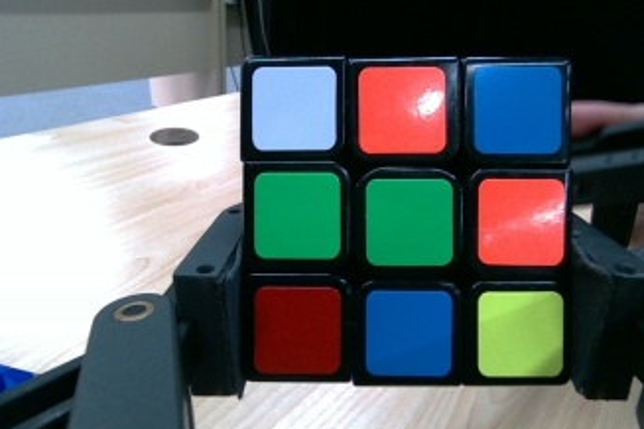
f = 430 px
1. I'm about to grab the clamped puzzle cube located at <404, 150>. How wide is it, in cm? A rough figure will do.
6
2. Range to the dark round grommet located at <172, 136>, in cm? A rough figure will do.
45
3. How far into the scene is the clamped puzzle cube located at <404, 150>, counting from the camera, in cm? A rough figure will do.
7
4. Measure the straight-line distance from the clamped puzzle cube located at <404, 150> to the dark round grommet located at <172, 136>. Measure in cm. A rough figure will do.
43
